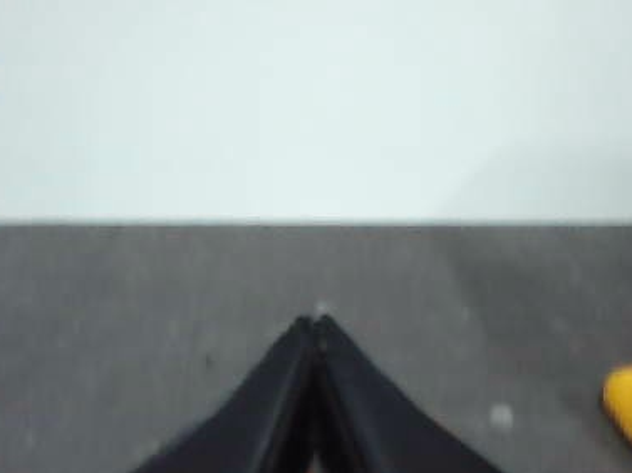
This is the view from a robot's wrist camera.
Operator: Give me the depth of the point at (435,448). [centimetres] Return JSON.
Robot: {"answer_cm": 8.7}
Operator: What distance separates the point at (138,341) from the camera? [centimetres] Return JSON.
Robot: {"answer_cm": 59.5}
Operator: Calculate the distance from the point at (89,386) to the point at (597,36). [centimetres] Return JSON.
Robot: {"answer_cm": 58.8}
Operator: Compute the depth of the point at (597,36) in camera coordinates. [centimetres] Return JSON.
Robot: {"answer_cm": 76.8}
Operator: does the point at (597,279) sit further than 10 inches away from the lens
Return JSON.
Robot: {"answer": true}
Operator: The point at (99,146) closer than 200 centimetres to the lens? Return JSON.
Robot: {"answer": true}
